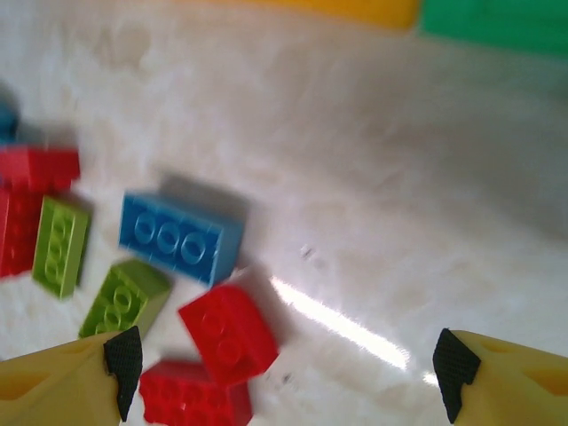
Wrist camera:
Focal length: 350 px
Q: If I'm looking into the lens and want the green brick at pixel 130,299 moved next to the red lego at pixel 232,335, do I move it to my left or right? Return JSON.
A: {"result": "left"}
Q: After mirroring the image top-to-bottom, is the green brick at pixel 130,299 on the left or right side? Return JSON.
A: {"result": "left"}
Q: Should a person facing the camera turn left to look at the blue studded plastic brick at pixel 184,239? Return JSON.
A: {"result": "no"}
